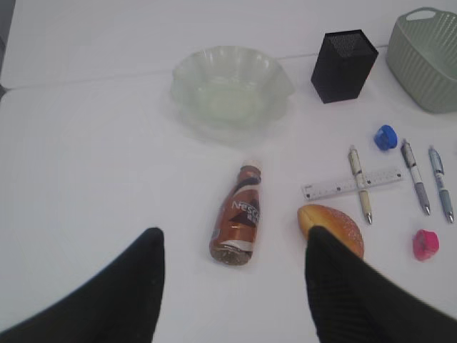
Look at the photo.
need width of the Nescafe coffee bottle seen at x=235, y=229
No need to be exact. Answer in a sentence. It's about 5 cm across.
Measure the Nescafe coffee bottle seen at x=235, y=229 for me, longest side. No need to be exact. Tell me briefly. 16 cm.
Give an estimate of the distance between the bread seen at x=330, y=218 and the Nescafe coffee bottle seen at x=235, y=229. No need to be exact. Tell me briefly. About 13 cm.
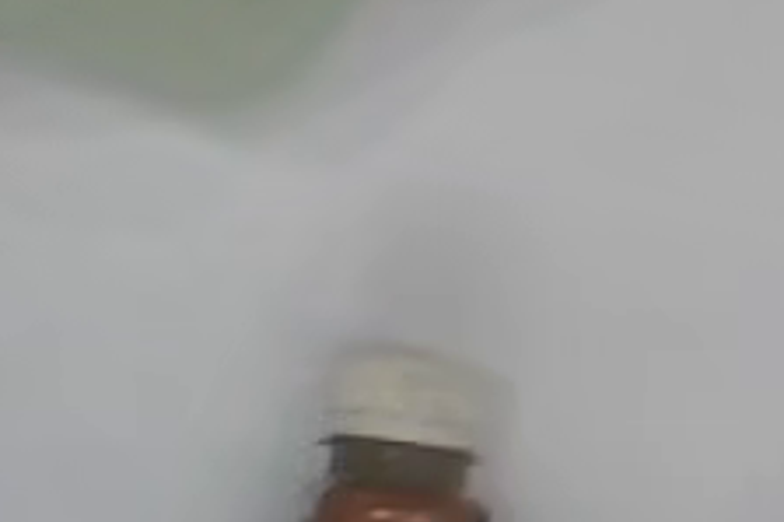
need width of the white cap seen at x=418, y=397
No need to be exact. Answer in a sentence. It's about 2 cm across.
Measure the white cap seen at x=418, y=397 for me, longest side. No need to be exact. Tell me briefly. 3 cm.
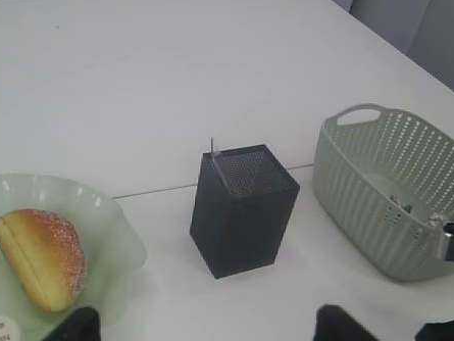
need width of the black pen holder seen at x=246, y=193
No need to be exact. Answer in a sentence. It's about 9 cm across.
